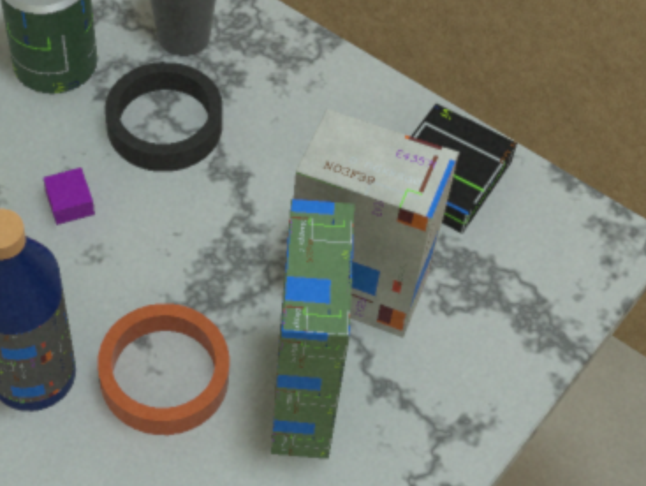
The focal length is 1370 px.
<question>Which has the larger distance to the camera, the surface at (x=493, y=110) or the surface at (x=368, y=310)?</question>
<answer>The surface at (x=493, y=110).</answer>
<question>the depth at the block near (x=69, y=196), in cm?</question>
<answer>107.5 cm.</answer>
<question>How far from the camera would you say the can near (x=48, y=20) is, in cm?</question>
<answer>107.3 cm.</answer>
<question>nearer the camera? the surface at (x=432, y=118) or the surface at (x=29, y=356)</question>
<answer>The surface at (x=29, y=356).</answer>
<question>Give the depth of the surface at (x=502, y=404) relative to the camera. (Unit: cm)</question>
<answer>102.6 cm.</answer>
